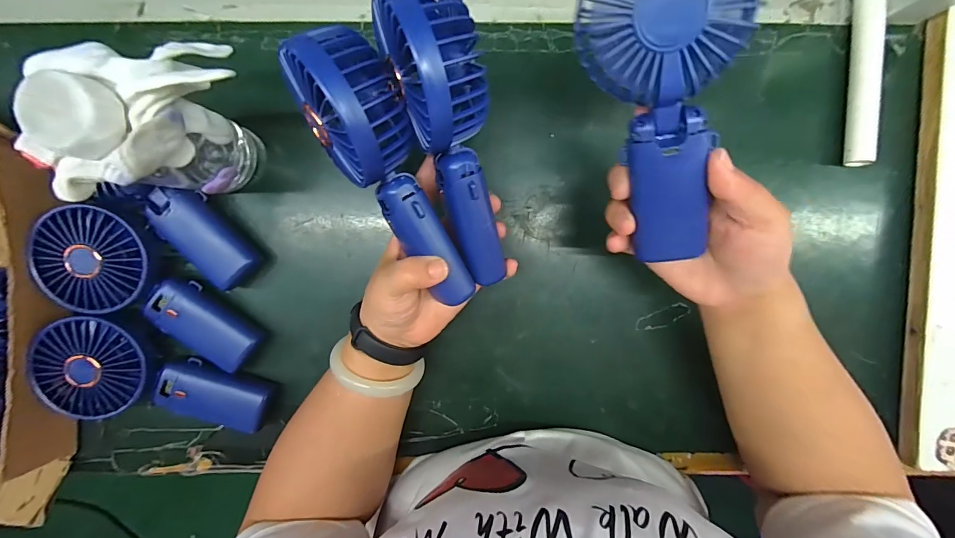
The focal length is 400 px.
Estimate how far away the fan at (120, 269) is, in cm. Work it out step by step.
Opposite edges: (27, 241), (264, 332)
True size ~ 21.8 cm
Apparent size = sqrt((264 - 27)**2 + (332 - 241)**2) = 254 px
Distance from the camera = focal length * true size / apparent size = 400 * 21.8 / 254 = 34.3 cm
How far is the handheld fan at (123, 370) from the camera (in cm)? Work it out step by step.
Opposite edges: (30, 344), (256, 431)
True size ~ 21.0 cm
Apparent size = sqrt((256 - 30)**2 + (431 - 344)**2) = 242 px
Distance from the camera = focal length * true size / apparent size = 400 * 21.0 / 242 = 34.7 cm
